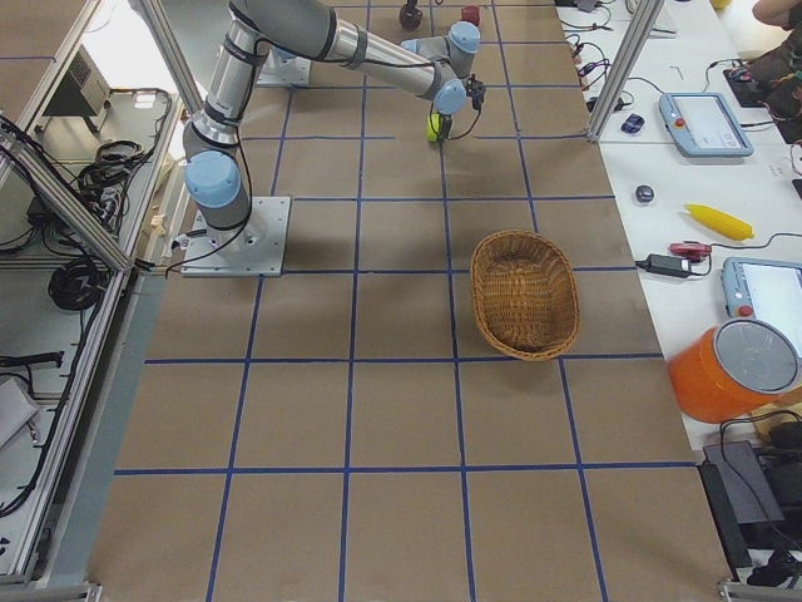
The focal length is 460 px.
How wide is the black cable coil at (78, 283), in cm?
22.2
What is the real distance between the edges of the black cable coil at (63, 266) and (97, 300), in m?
0.233
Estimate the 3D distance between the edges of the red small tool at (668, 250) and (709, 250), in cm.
10.2
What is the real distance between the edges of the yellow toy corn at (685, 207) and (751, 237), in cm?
18.8
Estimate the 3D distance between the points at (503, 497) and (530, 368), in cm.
28.6
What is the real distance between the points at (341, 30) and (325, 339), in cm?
64.0
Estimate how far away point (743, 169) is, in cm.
144.8
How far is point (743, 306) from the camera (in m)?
1.153
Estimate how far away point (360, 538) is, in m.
0.885
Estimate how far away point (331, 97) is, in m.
1.512
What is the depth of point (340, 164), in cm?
136.6
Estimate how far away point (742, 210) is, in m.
1.367
